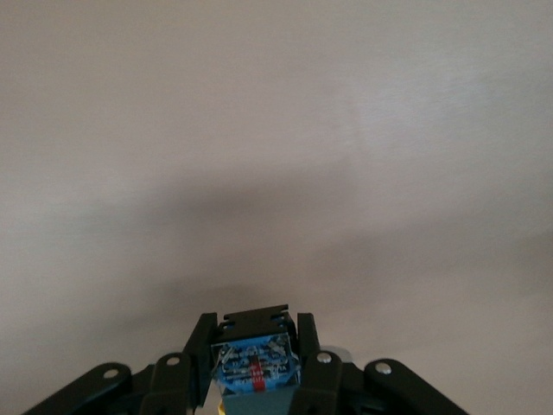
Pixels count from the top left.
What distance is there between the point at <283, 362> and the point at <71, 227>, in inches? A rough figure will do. Around 7 in.
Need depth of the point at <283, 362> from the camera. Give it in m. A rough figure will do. Around 0.14 m.
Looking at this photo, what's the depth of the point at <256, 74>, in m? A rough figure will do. Around 0.22 m.
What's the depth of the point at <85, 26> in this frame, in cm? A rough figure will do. Around 22 cm.
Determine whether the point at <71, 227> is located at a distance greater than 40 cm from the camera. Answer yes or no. No.
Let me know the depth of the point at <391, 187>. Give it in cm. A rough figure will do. Around 22 cm.
